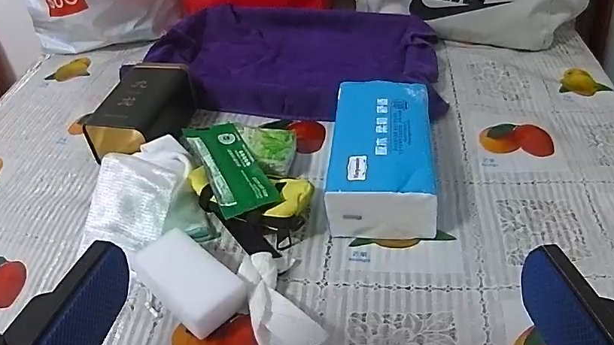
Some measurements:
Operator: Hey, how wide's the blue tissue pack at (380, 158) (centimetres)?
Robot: About 8.8 centimetres.
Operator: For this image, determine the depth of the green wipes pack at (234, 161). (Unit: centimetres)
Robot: About 41.2 centimetres.
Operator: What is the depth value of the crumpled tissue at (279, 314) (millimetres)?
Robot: About 310 millimetres.
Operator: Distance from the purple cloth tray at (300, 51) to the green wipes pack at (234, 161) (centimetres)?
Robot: About 26.5 centimetres.
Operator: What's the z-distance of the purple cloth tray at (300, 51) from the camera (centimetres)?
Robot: About 63.8 centimetres.
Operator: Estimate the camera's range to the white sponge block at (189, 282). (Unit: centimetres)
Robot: About 31.1 centimetres.
